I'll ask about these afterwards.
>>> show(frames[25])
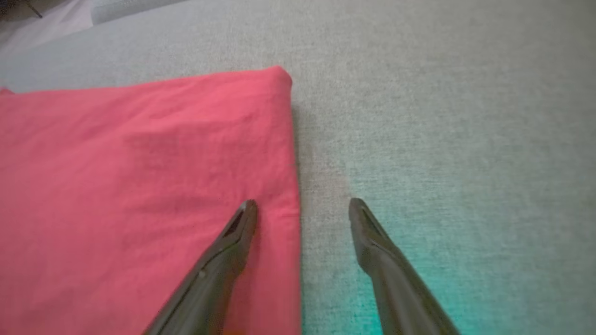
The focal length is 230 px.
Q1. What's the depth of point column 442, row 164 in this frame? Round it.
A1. Around 13 centimeters

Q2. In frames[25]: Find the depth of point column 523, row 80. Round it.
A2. Around 15 centimeters

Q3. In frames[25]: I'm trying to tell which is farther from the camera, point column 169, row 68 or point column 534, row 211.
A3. Point column 169, row 68

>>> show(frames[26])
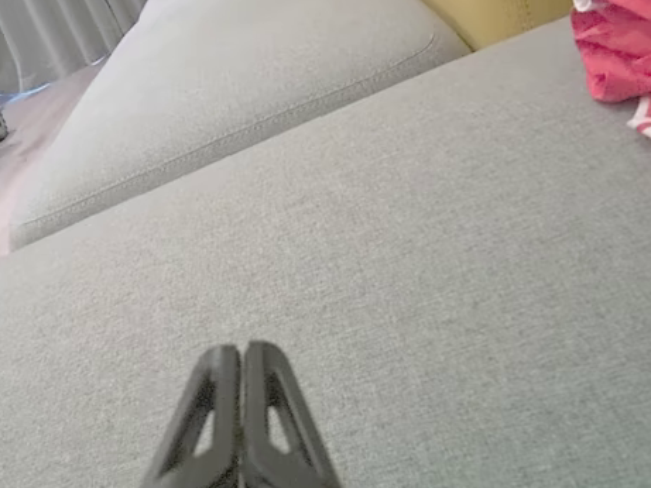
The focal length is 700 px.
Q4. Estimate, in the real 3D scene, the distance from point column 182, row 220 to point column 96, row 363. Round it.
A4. Around 13 centimeters

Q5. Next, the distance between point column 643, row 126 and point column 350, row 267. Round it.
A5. Around 14 centimeters

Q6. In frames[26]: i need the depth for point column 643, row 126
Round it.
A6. Around 32 centimeters

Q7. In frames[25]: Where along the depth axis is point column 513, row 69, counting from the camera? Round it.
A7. Around 15 centimeters

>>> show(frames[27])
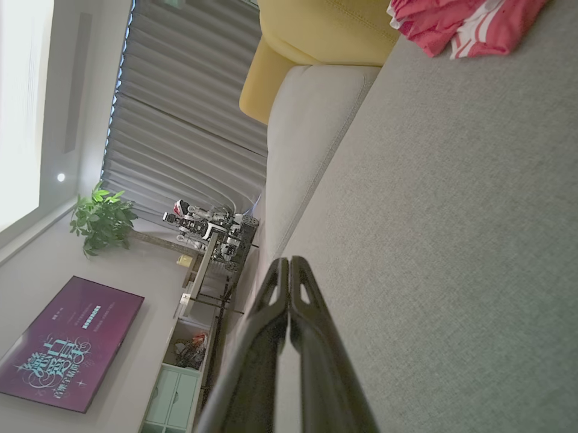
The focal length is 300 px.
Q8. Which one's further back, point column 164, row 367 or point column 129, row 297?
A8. Point column 129, row 297

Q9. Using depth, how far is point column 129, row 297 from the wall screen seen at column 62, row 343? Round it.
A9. Around 67 centimeters

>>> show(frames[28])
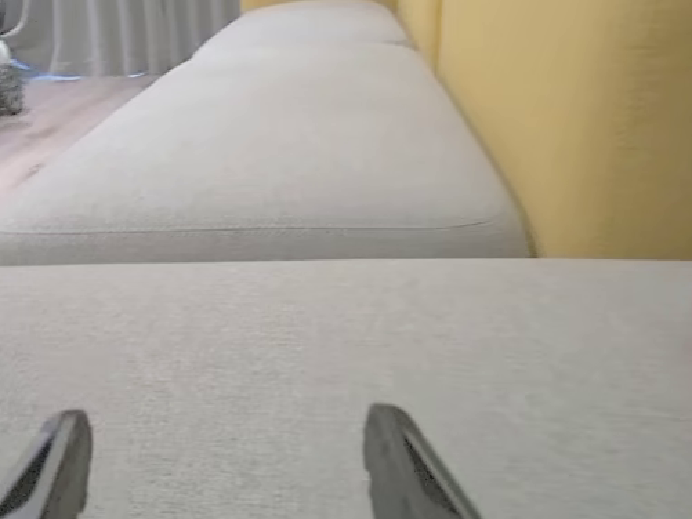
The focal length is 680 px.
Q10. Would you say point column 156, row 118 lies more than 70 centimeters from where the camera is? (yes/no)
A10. Yes

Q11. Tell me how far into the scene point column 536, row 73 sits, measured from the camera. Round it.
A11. Around 75 centimeters

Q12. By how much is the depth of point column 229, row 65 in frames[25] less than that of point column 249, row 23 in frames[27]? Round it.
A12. 300 centimeters

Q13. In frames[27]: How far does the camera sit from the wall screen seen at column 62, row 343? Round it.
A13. Around 231 centimeters

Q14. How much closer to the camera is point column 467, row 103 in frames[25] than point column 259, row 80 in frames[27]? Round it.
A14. 247 centimeters

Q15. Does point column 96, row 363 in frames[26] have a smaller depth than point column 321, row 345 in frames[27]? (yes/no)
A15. No

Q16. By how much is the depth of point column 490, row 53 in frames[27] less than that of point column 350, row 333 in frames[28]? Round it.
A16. 15 centimeters

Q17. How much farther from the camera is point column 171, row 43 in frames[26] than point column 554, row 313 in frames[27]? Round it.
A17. 92 centimeters

